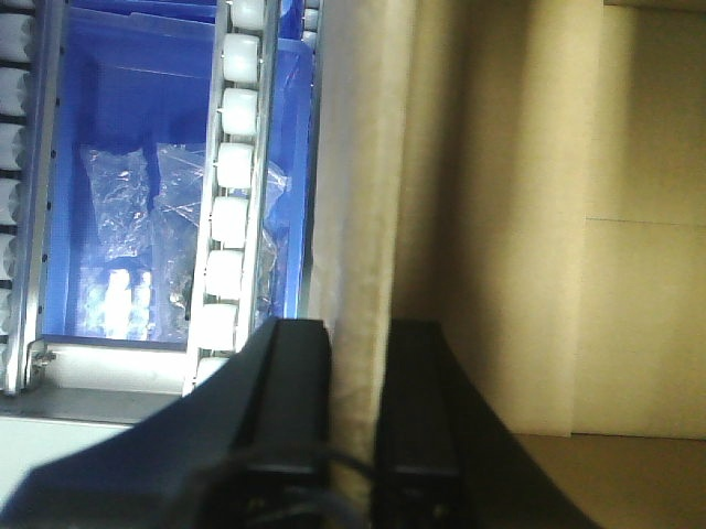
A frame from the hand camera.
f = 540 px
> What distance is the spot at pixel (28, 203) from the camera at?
Approx. 36.9 cm
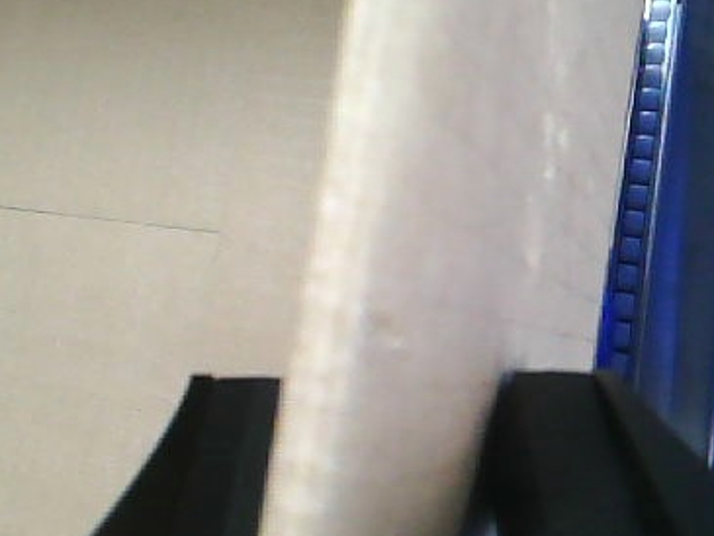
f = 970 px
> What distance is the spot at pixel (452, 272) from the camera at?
Approx. 9.0 cm
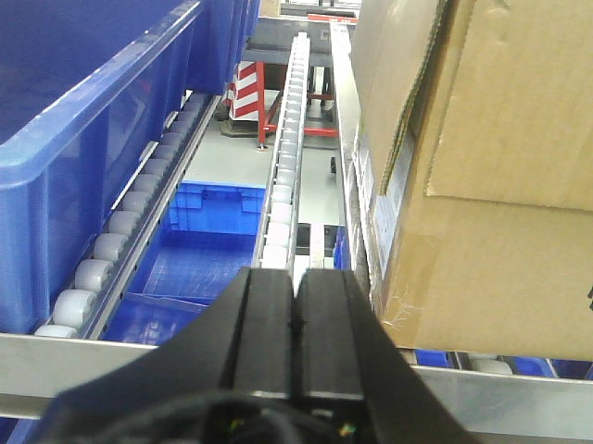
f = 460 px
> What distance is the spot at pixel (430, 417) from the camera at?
Approx. 6.5 cm
